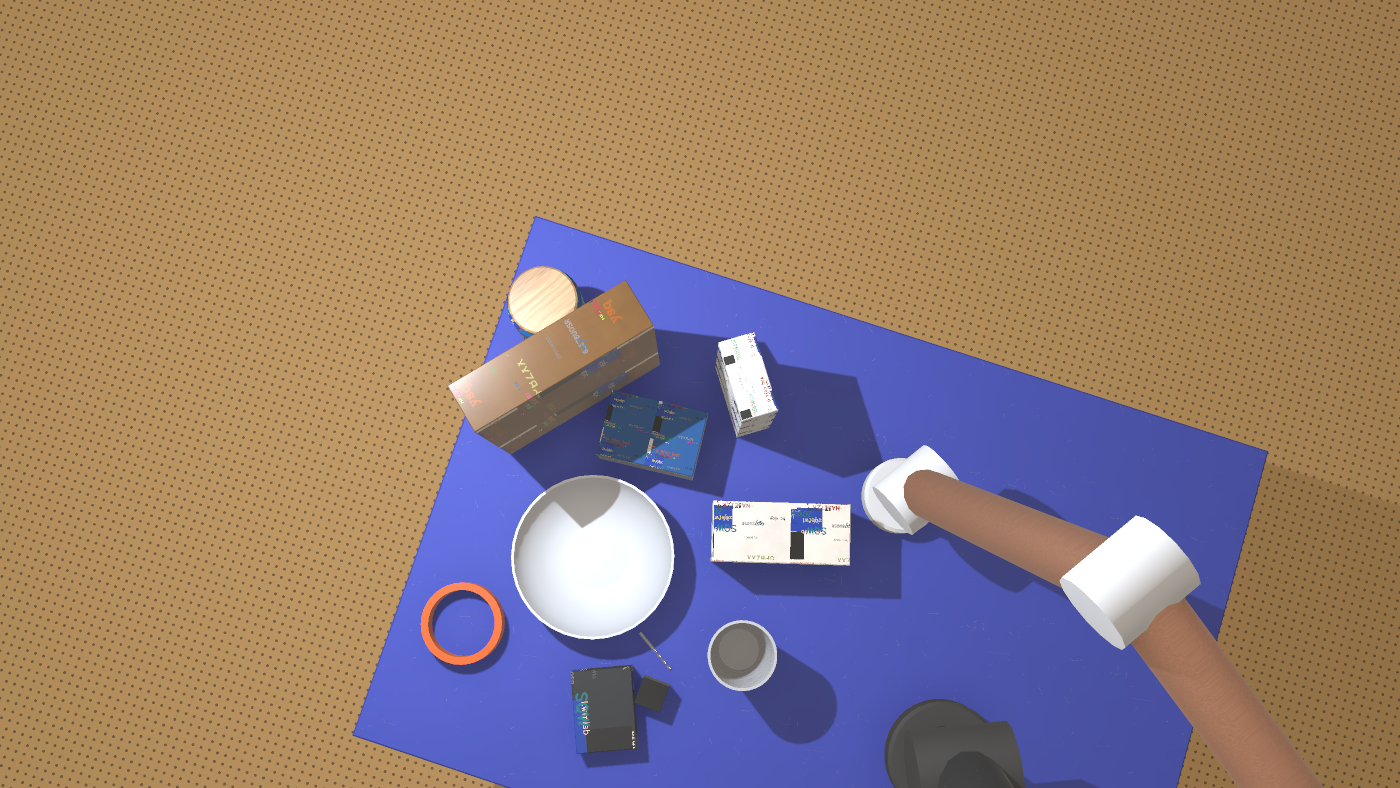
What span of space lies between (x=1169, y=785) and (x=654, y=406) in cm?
73.2

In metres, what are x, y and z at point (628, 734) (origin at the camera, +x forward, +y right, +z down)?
(1.495, -0.081, 0.384)

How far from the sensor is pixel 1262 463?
1.570m

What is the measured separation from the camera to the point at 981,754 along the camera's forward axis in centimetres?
135.1

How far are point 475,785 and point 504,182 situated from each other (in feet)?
3.234

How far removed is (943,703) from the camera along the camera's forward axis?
1499 mm

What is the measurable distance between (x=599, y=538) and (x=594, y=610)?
8.3 centimetres

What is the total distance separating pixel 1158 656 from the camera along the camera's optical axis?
949mm

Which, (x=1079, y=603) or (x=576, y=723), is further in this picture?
(x=576, y=723)

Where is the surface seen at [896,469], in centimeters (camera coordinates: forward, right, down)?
(141.7, 21.0, 8.1)

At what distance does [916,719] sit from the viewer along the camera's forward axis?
58.86 inches

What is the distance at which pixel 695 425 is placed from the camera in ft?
4.931

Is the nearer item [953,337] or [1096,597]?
[1096,597]

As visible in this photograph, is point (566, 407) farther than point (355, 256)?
No

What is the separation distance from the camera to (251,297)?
220.6 centimetres

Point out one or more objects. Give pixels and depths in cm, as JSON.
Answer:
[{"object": "box", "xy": [559, 370], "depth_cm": 131.6}, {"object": "jar", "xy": [541, 299], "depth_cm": 146.0}]

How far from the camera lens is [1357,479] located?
217.7 centimetres

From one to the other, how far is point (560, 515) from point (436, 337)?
2.452 ft
